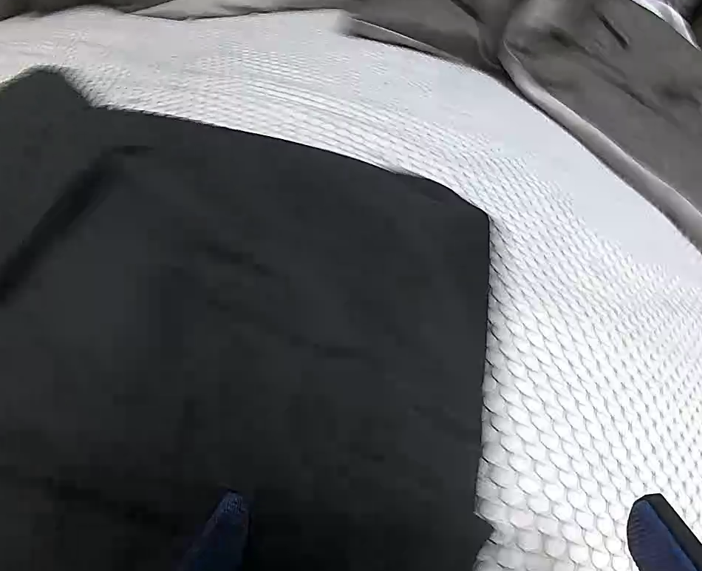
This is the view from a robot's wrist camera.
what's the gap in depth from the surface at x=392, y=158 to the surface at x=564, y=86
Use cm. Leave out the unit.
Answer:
16.3
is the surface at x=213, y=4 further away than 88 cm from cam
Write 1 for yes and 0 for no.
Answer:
0
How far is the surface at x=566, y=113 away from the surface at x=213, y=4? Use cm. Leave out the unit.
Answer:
41.4
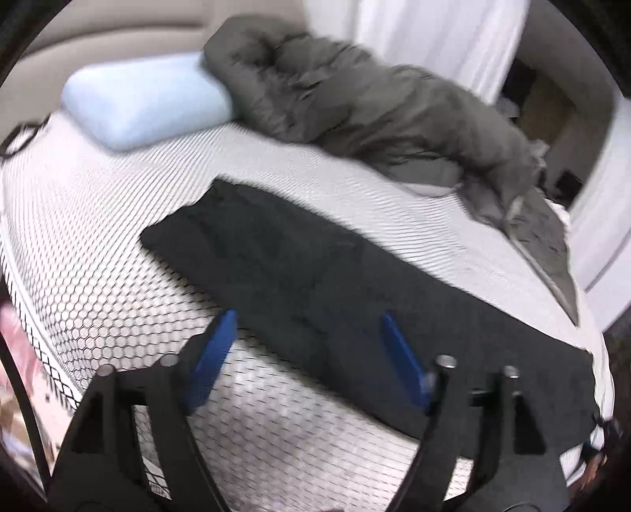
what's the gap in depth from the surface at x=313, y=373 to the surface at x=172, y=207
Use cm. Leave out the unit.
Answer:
9.3
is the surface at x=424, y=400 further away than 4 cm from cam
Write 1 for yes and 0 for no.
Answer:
1
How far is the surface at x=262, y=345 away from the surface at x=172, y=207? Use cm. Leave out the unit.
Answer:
21.9
